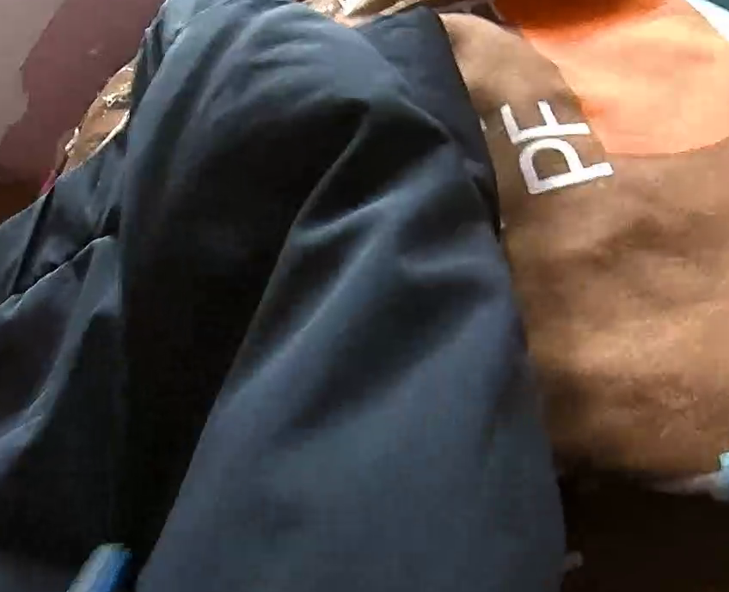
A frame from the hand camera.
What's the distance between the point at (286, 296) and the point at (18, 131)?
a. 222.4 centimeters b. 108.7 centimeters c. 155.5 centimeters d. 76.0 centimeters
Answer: c
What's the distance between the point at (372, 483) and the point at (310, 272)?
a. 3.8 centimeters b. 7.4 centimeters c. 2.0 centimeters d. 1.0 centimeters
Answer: a
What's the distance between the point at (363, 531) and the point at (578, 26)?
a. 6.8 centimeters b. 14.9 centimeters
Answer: b
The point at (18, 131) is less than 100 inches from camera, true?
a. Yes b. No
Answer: a
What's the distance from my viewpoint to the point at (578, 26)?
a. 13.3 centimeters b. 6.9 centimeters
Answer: a
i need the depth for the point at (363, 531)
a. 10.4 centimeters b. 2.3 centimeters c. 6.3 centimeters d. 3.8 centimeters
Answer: c
